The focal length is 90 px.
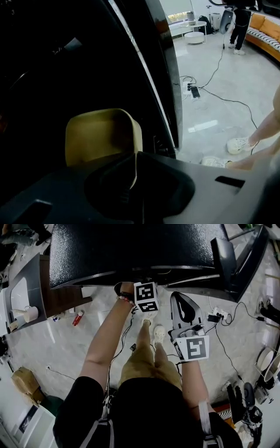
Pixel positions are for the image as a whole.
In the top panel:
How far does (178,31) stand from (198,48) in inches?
43.04

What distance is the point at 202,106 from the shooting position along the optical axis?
0.953m

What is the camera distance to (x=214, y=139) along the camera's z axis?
0.735 metres

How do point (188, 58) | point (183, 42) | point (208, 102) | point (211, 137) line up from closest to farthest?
1. point (211, 137)
2. point (208, 102)
3. point (188, 58)
4. point (183, 42)

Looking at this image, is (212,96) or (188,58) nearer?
(212,96)

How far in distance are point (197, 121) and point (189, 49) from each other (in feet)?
5.951

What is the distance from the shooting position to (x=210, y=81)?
1069 millimetres

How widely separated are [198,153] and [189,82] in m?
0.977

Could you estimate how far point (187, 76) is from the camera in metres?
1.291

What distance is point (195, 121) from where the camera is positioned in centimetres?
91.4

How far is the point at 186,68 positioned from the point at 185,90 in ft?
1.878

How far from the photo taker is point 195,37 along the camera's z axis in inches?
62.84

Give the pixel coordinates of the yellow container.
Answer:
(101,136)

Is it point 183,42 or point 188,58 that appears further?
point 183,42

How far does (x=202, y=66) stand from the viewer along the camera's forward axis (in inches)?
49.59

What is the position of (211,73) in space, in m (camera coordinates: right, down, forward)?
(1.131, -0.590, 1.120)

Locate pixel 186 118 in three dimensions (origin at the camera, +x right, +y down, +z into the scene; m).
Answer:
(0.543, 0.074, 0.981)

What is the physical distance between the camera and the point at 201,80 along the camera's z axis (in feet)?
3.744
